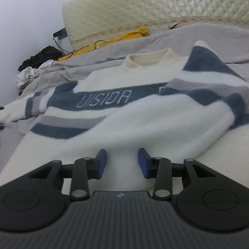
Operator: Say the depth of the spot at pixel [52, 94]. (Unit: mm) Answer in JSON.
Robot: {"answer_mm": 467}
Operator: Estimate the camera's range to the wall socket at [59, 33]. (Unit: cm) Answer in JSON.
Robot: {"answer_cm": 96.7}
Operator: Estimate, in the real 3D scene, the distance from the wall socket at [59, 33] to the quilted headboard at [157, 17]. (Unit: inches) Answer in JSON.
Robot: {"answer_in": 33.5}
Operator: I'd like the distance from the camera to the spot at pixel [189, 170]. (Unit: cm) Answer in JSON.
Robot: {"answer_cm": 7.6}
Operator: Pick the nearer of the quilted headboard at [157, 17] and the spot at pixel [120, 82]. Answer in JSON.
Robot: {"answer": "spot at pixel [120, 82]"}
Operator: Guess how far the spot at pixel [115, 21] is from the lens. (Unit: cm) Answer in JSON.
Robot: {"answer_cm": 75.5}
